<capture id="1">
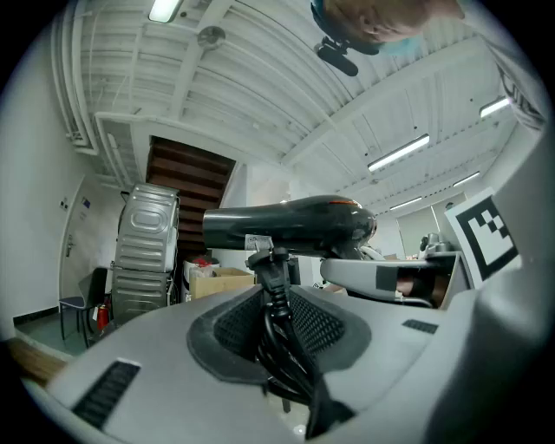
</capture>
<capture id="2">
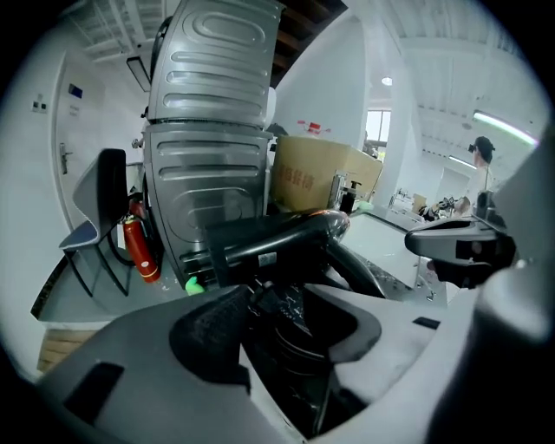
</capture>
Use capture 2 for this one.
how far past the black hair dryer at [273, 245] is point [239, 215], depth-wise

0.46 m

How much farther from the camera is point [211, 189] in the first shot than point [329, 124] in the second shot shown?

1.07 m

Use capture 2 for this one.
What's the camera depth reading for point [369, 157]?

0.59 m

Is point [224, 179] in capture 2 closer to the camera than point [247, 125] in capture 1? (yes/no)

yes

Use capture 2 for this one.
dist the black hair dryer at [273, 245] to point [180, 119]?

0.53 m

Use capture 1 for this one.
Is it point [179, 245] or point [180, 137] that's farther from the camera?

point [179, 245]

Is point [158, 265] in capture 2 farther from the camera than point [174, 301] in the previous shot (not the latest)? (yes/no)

no

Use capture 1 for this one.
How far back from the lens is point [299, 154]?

1.82 m

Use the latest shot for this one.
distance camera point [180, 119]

0.32 m

